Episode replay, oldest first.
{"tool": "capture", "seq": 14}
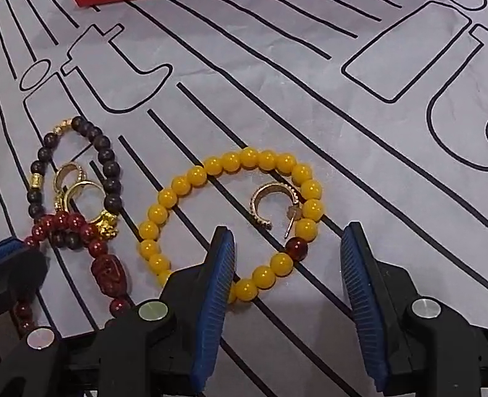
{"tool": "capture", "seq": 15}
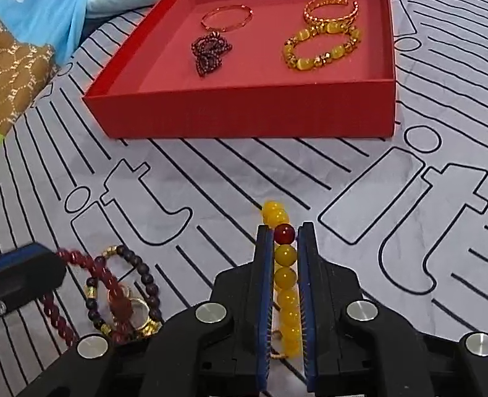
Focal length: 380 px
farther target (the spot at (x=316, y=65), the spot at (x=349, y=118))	the spot at (x=316, y=65)
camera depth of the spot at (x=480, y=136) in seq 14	0.127 m
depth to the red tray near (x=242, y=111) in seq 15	0.253 m
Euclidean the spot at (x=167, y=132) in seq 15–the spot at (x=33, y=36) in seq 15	0.345 m
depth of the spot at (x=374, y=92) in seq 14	0.148 m
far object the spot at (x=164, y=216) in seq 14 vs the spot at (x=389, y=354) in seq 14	the spot at (x=164, y=216) in seq 14
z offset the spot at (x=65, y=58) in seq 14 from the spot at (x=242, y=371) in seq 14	0.095 m
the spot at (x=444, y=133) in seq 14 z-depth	0.132 m
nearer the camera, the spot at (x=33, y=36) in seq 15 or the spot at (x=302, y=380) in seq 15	the spot at (x=302, y=380) in seq 15
